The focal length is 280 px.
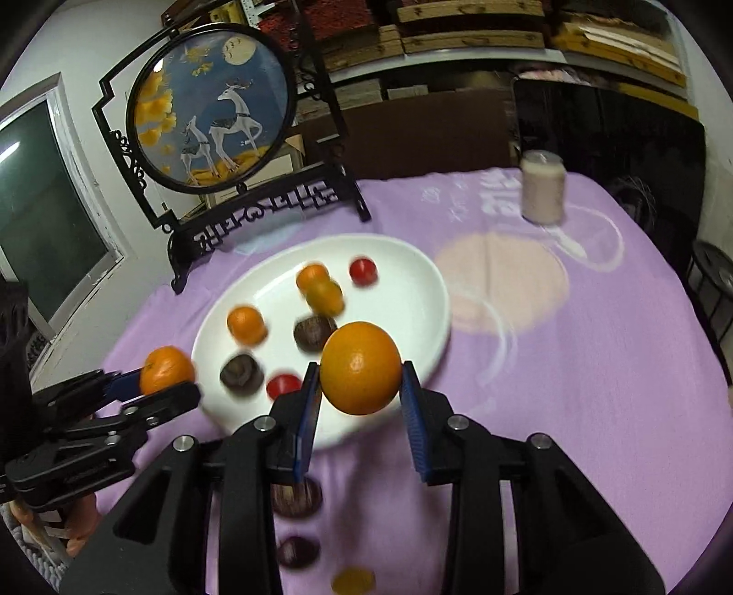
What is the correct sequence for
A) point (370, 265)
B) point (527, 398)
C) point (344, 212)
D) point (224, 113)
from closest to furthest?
point (527, 398), point (370, 265), point (224, 113), point (344, 212)

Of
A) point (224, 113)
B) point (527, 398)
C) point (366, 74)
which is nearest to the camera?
point (527, 398)

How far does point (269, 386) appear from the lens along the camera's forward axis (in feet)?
0.658

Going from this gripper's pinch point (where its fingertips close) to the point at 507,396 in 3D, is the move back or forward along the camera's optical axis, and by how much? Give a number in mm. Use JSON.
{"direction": "forward", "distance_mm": 48}

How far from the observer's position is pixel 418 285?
26.6 cm

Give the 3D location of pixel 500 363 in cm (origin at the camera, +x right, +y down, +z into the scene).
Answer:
(10.8, 5.0, 19.8)

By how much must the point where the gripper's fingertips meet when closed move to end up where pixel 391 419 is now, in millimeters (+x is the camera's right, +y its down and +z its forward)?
(20, 52, 64)

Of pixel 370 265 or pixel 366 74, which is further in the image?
pixel 366 74

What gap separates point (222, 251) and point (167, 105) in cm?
30.8

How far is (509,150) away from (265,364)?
104.8 cm

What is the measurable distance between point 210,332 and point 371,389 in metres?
0.241

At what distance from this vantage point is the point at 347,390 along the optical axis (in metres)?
0.107

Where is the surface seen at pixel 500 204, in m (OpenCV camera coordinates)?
(0.210, -0.144, 0.376)

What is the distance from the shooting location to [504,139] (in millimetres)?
812

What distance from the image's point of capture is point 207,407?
0.197m

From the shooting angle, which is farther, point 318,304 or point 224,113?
point 224,113

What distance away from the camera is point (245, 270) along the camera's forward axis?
1.402 ft

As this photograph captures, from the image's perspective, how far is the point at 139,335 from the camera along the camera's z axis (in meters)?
0.378

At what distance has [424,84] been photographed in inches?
32.64

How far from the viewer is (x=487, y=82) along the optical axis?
2.414 ft

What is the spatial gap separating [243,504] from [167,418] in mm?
109

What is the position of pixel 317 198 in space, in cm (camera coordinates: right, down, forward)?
(-8.1, -17.9, 47.7)

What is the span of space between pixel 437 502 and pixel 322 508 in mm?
76

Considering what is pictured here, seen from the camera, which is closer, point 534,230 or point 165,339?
point 534,230

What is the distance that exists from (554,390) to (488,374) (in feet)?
0.181

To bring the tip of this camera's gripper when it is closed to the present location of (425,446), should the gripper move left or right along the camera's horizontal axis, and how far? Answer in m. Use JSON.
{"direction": "right", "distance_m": 0.017}

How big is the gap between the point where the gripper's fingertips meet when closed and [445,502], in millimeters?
104
